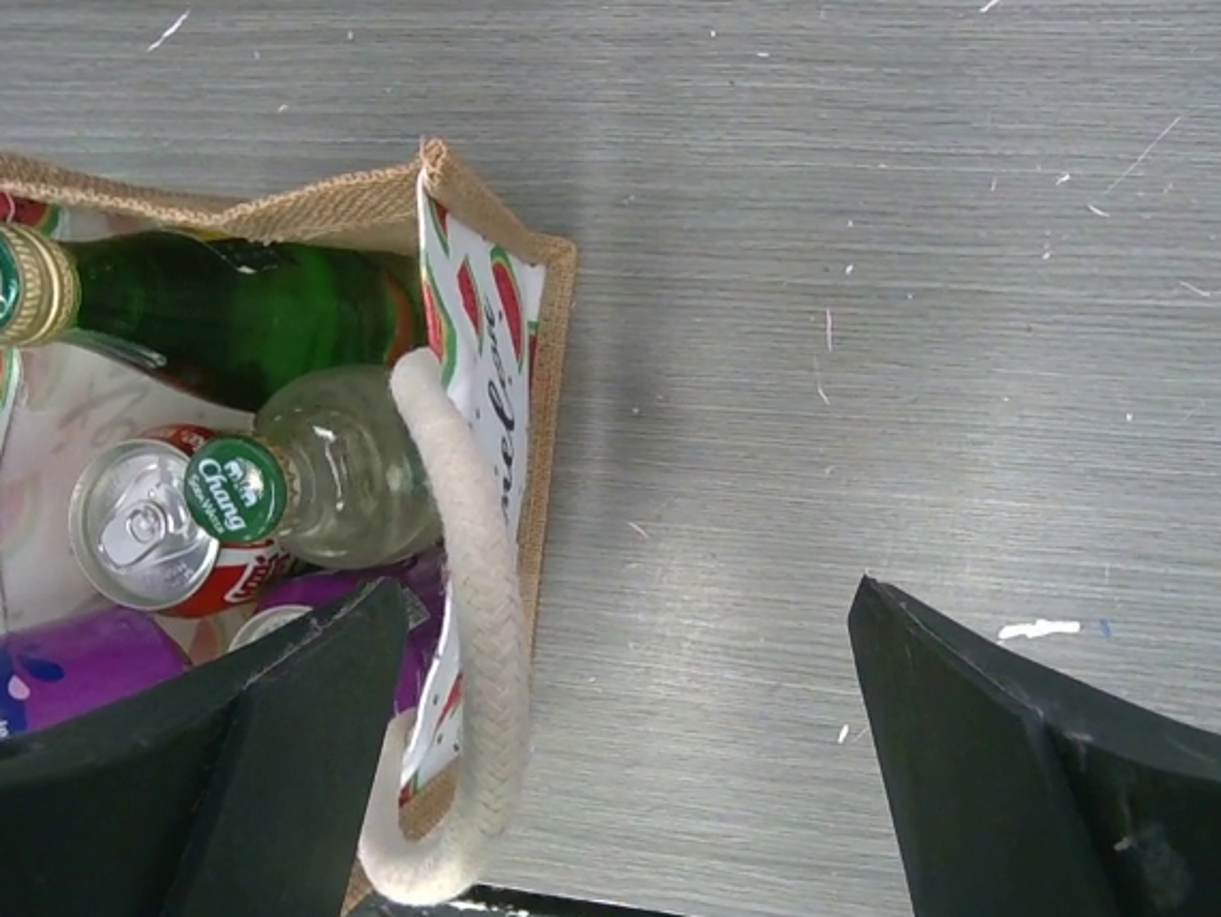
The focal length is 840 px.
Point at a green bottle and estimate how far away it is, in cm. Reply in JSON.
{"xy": [223, 318], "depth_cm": 24.1}
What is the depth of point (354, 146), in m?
0.357
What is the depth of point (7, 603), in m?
0.263
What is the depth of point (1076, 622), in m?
0.342
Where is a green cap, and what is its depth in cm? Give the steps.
Pixel: (236, 480)
Edges: (236, 436), (236, 543)
Apparent size = 543 - 436 = 107 px
Actual size ≈ 2.6 cm
Depth = focal length · actual size / apparent size = 840 · 2.6 / 107 = 20.4 cm
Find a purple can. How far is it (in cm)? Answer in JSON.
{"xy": [33, 678], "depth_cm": 22.5}
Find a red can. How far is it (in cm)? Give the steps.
Pixel: (142, 549)
Edges: (117, 447), (214, 611)
Apparent size = √((214 - 117)² + (611 - 447)²) = 191 px
Actual size ≈ 6.0 cm
Depth = focal length · actual size / apparent size = 840 · 6.0 / 191 = 26.4 cm
